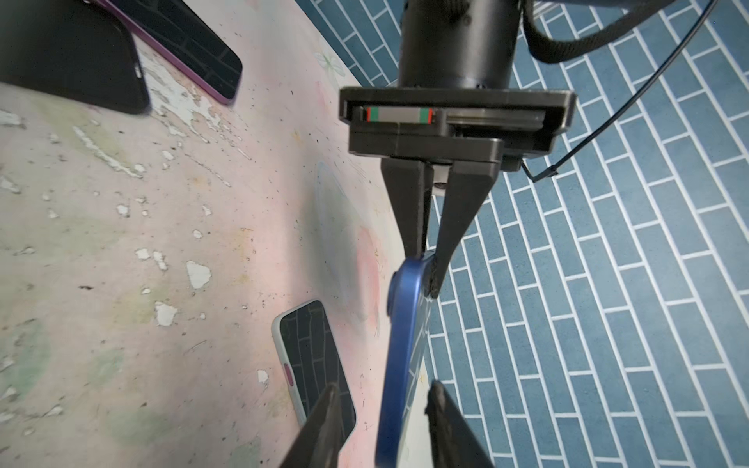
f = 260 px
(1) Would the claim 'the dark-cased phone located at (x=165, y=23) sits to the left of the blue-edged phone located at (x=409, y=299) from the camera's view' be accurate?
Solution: yes
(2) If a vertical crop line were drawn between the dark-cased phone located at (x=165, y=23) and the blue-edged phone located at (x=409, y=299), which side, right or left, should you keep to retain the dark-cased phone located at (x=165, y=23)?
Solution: left
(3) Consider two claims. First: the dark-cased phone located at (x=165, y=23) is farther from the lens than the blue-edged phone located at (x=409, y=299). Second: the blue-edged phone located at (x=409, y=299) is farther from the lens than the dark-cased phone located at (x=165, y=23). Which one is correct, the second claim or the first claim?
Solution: the first claim
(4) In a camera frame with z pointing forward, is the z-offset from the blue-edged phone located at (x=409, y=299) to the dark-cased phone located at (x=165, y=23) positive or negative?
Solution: positive
